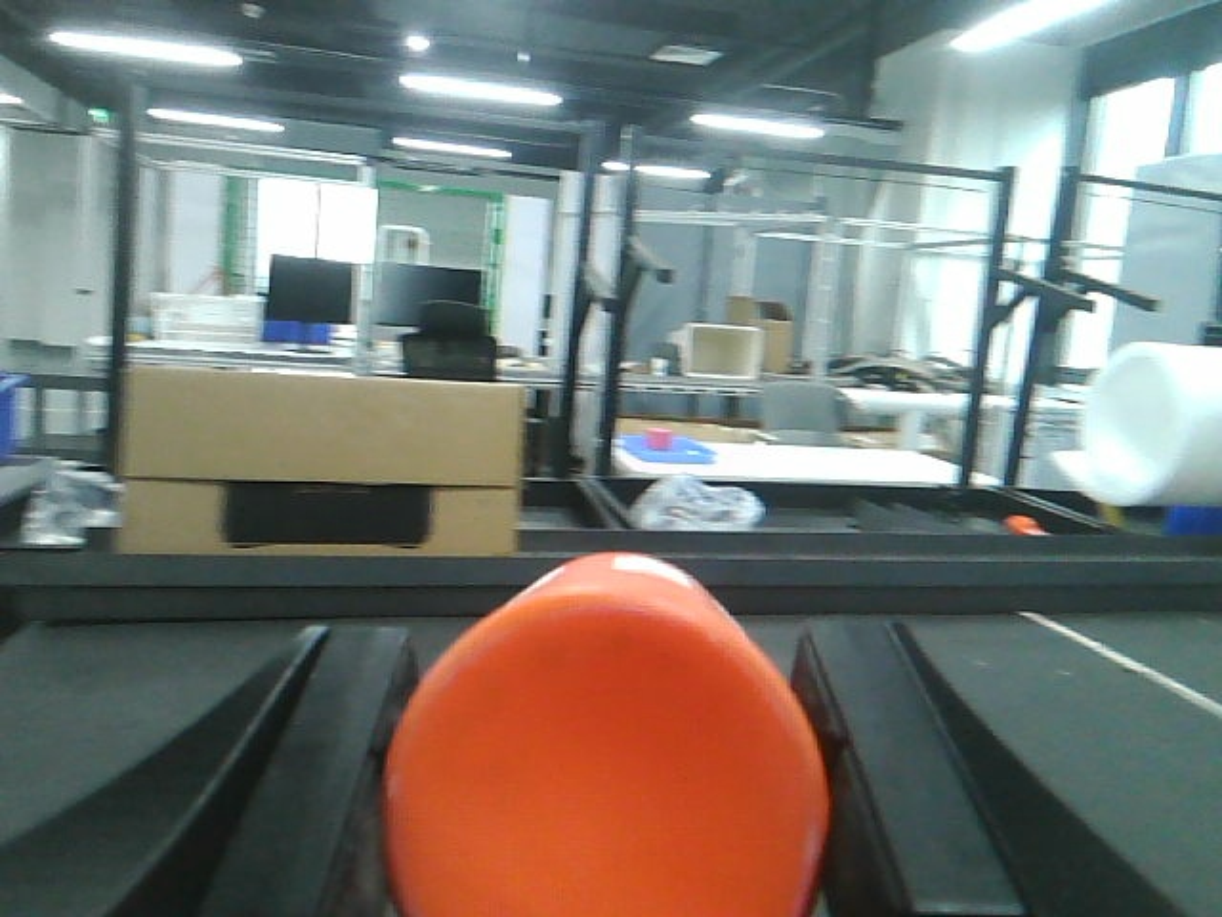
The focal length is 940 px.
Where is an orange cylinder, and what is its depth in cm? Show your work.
Pixel: (608, 747)
Edge pixels: (394, 734), (814, 734)
Size in the image = 814 - 394 = 420 px
Real size: about 4.1 cm
Distance from the camera = focal length * real size / size in the image = 940 * 4.1 / 420 = 9.2 cm
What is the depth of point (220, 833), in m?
0.078
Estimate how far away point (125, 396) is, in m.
1.126
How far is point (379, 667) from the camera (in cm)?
10.1
